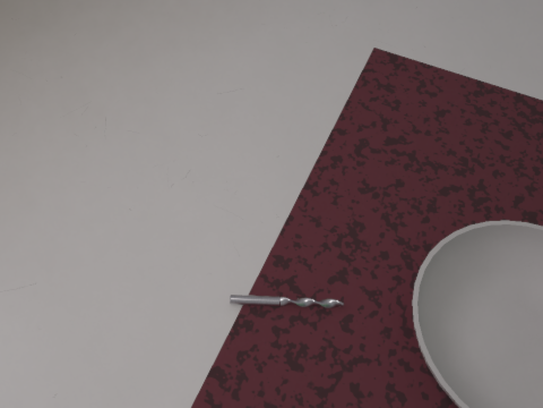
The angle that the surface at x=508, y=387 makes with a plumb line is 90 degrees.
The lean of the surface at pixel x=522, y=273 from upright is 58 degrees.
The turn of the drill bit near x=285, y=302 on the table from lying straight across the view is 0 degrees.
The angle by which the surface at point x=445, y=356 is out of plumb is 58 degrees.
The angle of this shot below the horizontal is 57 degrees.
